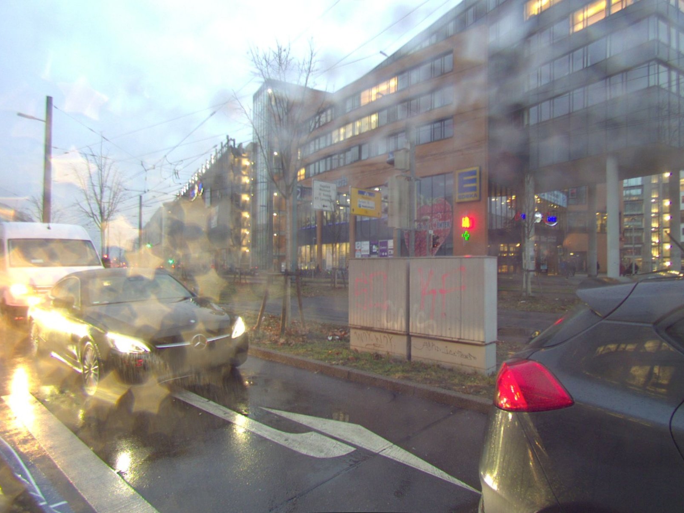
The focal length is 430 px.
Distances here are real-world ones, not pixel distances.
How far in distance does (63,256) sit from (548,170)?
123 ft

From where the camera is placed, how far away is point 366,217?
3375 cm

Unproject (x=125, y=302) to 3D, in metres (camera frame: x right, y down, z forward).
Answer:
(-3.72, 0.77, 7.52)

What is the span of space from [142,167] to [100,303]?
21641 millimetres

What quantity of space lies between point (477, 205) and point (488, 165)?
5.57 meters

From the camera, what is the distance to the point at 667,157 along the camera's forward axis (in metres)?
32.3

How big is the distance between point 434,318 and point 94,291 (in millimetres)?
4964

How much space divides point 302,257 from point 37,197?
39.5 m

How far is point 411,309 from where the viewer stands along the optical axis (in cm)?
603

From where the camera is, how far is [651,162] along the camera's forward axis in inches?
1340

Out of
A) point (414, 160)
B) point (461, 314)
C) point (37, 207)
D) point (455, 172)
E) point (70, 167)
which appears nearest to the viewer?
point (461, 314)

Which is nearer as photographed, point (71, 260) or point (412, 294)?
point (412, 294)

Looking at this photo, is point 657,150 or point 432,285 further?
point 657,150

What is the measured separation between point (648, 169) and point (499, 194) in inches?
613

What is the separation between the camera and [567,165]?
116ft

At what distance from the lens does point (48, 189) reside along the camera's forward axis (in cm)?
2206

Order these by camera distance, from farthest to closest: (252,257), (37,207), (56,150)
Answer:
(252,257) > (37,207) > (56,150)

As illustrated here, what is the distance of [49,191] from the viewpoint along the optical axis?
2210 centimetres

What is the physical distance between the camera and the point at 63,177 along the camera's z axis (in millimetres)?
21211

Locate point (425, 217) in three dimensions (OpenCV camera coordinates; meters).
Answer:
(1.79, -0.82, 9.04)

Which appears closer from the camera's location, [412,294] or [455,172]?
[412,294]

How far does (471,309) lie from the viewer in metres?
5.27

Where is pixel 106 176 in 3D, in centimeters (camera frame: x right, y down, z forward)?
(-910, -300, 1696)
